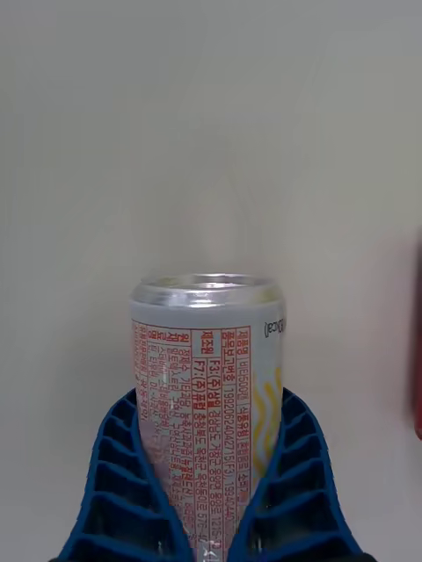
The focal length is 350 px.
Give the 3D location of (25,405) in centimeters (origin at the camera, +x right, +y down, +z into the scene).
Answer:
(-7.3, 4.9, 13.6)

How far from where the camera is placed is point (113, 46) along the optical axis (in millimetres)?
136

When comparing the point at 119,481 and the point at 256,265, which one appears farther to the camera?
the point at 256,265

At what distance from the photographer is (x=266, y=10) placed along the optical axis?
0.493 feet

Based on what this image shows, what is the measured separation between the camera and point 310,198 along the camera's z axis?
16.2cm

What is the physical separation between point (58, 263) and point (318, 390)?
5.25 inches

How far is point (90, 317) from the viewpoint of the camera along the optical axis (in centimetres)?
14.0

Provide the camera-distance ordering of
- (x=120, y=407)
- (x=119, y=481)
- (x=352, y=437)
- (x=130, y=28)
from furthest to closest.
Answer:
1. (x=352, y=437)
2. (x=130, y=28)
3. (x=120, y=407)
4. (x=119, y=481)

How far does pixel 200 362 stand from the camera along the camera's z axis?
9.6 cm

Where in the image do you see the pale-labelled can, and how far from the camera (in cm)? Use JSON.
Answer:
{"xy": [207, 395], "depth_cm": 9.7}

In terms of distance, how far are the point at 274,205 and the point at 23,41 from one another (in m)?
0.12

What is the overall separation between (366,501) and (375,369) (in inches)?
2.84

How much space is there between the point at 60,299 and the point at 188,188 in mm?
70

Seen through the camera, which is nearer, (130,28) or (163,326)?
(163,326)

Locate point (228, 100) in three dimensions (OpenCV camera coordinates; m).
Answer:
(0.008, -0.079, 0.149)

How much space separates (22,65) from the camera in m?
0.13

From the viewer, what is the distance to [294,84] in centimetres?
15.6

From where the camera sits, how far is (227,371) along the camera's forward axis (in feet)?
0.32
